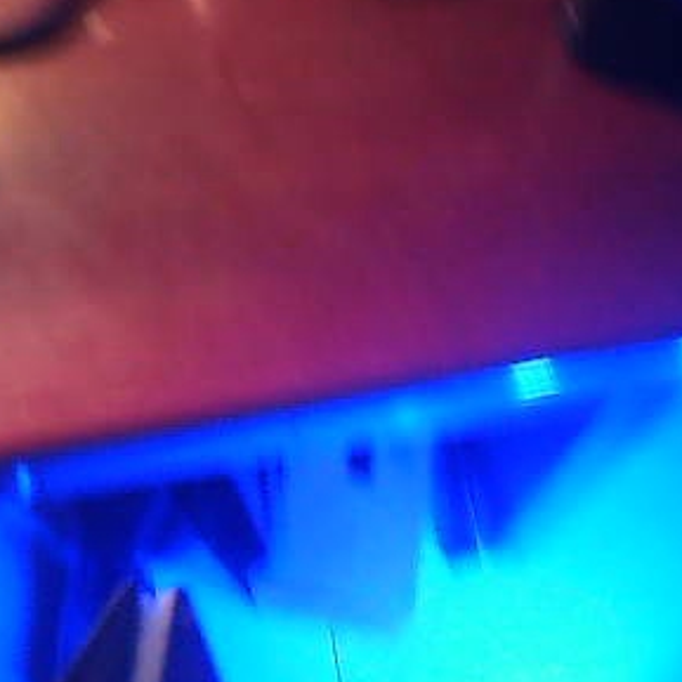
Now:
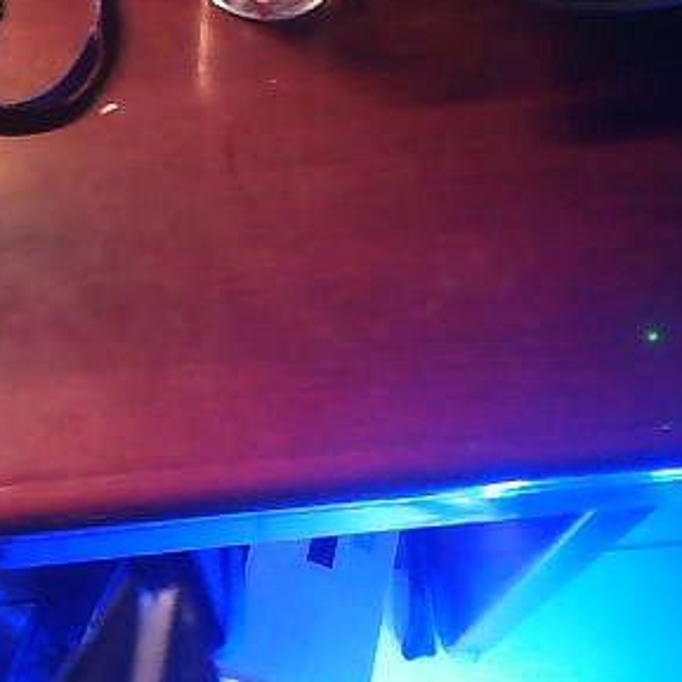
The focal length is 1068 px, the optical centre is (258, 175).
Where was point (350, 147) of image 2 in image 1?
[349, 51]
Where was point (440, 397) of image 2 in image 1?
[456, 296]
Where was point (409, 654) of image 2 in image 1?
[451, 557]
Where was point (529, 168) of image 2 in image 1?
[535, 58]
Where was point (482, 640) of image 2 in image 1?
[522, 538]
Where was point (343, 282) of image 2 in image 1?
[350, 188]
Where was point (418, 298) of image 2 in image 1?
[428, 199]
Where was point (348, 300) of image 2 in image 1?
[356, 206]
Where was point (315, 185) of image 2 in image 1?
[315, 92]
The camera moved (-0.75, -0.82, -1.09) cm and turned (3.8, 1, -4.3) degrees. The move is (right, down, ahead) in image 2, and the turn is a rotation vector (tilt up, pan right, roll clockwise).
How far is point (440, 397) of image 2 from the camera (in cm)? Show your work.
Same point in image 1: (456, 296)
Lens distortion: small
With the camera's turn undone = (456, 296) rotated by (-3.8, -1, 4.3) degrees = (426, 382)
Disparity in y = 382 - 397 = -15 px
Pixels from centre = 382 - 175 = 207 px
Depth = (focal length * move down - pixels from centre * move ahead) / disparity = (1068 * (-0.82) - 207 * (-1.09)) / (-15) = (-875.76 - (-225.63)) / (-15) = -650.13 / (-15) = 43.3 cm
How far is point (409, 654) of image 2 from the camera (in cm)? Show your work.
Same point in image 1: (451, 557)
Lens distortion: small
With the camera's turn undone = (451, 557) rotated by (-3.8, -1, 4.3) degrees = (404, 651)
Disparity in x = 404 - 409 = -5 px, too small to triangulate
Estimated depth ~ 120.3 cm
